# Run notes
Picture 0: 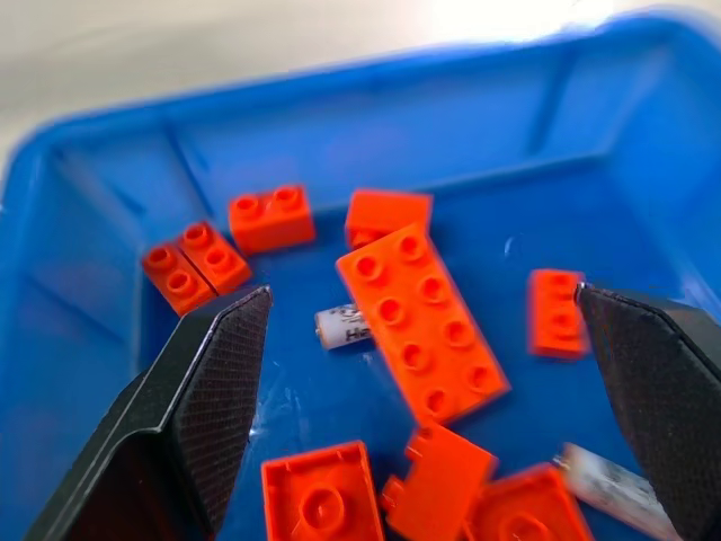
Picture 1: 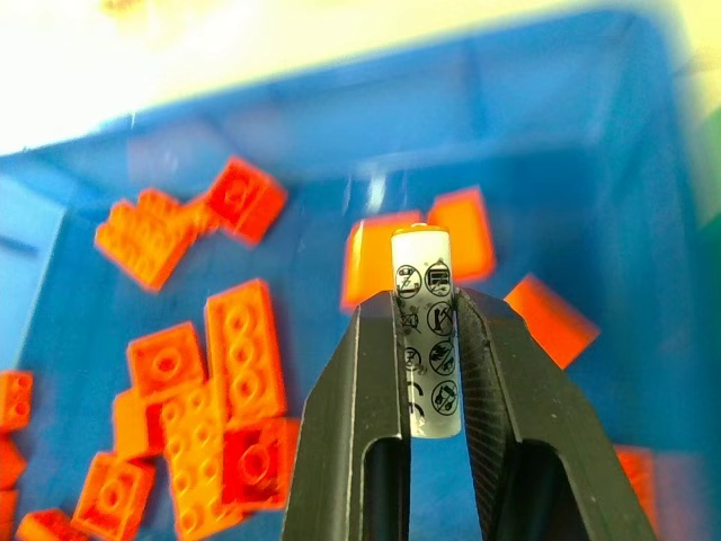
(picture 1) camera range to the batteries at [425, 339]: 0.097 m
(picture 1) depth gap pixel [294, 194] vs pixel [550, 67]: 0.065 m
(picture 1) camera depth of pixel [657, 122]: 0.116 m
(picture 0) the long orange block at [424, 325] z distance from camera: 0.150 m
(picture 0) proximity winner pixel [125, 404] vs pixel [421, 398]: Pixel [125, 404]
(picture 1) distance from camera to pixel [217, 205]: 0.206 m
